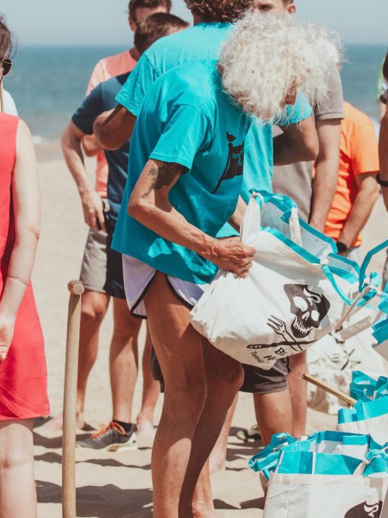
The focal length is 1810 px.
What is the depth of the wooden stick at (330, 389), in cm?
706.1
